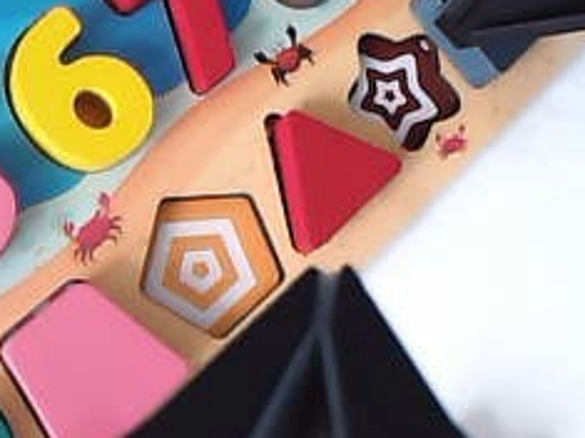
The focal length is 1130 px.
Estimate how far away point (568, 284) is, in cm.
32.6
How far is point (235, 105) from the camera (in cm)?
31.0
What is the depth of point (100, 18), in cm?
30.1
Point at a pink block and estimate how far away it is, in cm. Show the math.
Position in the image: (90, 364)
Edge pixels: (33, 412), (140, 323)
Apparent size = sqrt((140 - 33)**2 + (412 - 323)**2) = 139 px
Actual size ~ 3.2 cm
Distance = focal length * actual size / apparent size = 1130 * 3.2 / 139 = 26.0 cm
